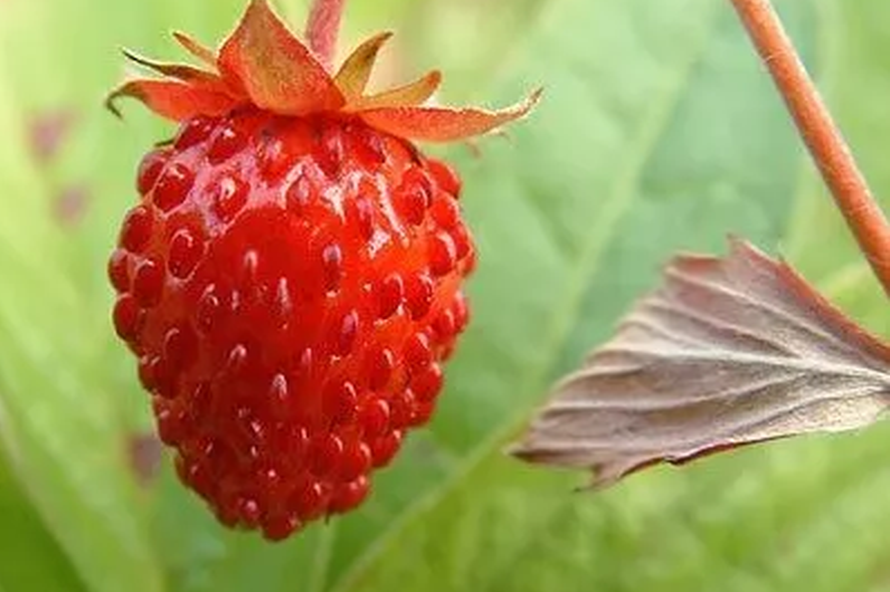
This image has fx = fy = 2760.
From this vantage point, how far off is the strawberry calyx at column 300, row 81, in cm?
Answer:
10.3 centimetres
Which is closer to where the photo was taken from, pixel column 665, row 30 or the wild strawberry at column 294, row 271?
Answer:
The wild strawberry at column 294, row 271
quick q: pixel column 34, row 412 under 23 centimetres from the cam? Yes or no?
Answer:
Yes
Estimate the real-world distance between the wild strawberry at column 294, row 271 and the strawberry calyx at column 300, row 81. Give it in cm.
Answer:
0.7 centimetres
